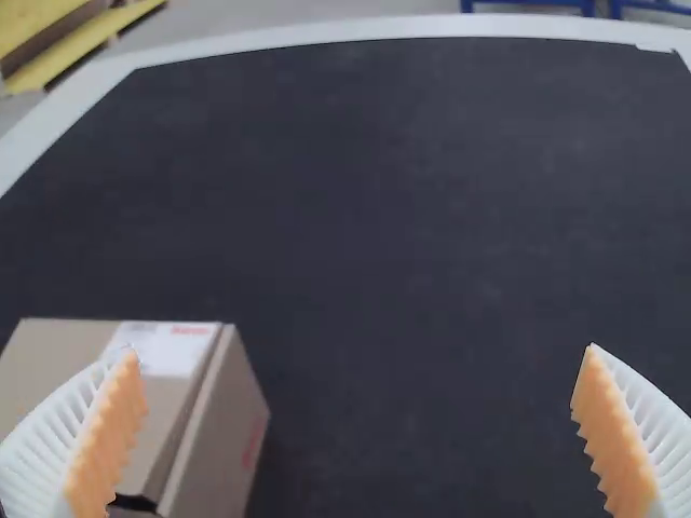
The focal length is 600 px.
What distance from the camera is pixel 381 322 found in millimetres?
450

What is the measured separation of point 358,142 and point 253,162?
12.5 cm

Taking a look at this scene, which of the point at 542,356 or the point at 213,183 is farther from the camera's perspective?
the point at 213,183

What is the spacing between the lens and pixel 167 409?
28.3 centimetres

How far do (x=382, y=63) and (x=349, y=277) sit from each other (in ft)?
1.636

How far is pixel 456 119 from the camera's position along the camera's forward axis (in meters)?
0.684

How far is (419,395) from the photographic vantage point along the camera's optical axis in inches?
15.39

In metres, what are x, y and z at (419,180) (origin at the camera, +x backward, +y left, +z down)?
(-0.591, -0.066, -0.091)

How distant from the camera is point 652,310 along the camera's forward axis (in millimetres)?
409

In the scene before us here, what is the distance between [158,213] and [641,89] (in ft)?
2.138

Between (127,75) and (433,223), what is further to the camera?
(127,75)

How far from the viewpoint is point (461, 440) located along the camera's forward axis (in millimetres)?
357

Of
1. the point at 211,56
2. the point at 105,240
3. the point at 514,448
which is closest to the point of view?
the point at 514,448

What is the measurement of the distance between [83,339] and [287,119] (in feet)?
1.607

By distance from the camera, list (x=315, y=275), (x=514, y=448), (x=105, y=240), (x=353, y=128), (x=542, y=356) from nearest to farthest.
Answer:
(x=514, y=448)
(x=542, y=356)
(x=315, y=275)
(x=105, y=240)
(x=353, y=128)

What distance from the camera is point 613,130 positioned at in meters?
0.620

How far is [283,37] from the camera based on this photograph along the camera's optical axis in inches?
42.42

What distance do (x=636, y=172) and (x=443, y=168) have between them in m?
0.210

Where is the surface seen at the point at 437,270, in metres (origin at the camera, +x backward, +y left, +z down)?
(-0.484, -0.068, -0.001)

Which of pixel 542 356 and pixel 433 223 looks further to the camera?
pixel 433 223

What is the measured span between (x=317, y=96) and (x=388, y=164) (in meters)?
0.238

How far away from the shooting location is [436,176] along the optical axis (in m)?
0.592

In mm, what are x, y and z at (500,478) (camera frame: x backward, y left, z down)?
(-330, -88, 125)
